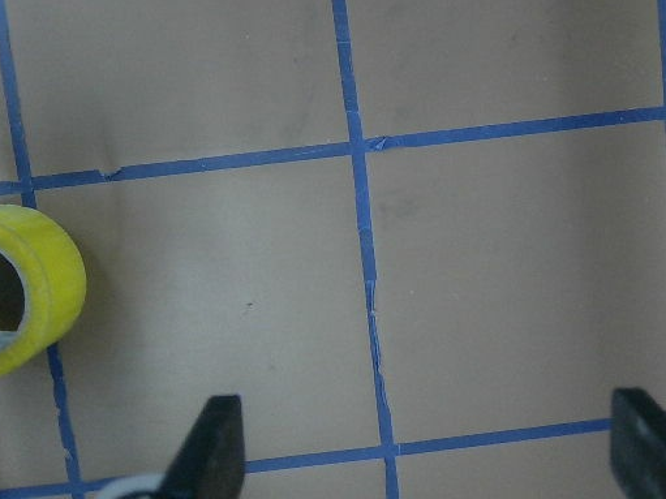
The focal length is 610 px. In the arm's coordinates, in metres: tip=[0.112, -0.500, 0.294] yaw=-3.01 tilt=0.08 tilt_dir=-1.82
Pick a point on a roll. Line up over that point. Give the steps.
Roll: pixel (20, 263)
Going straight down, the gripper lands at: (383, 248)
Gap right in the picture ≈ -0.240 m
Gap up in the picture ≈ 0.003 m
Picture right, in the arm's axes = (cos(yaw), sin(yaw)) = (cos(-3.01), sin(-3.01)) = (-0.991, -0.131)
Picture up, in the arm's axes = (-sin(yaw), cos(yaw)) = (0.131, -0.991)
Move = gap right · picture right + gap up · picture up = -0.240 · (-0.991, -0.131) + 0.003 · (0.131, -0.991) = (0.238, 0.028) m
Goal = tip + move = (0.112, -0.500) + (0.238, 0.028) = (0.350, -0.472) m
Length of the move = √(0.238² + 0.028²) = 0.240 m
Lined up already (within 0.02 m)? 0.240 ≥ 0.02, so no
